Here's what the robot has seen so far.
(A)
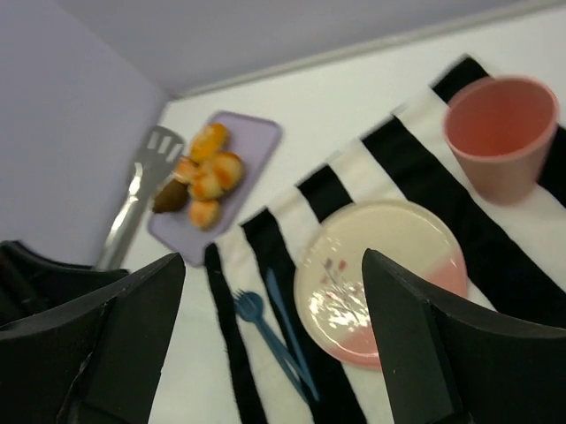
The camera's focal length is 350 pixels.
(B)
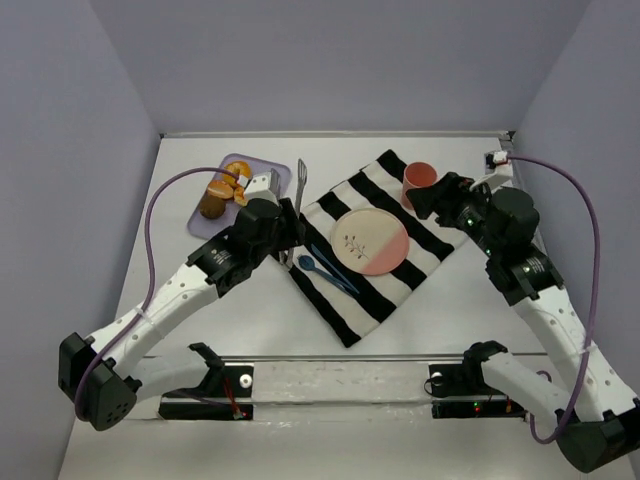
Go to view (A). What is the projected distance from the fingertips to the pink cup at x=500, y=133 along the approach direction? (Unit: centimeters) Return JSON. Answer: {"answer_cm": 20.9}
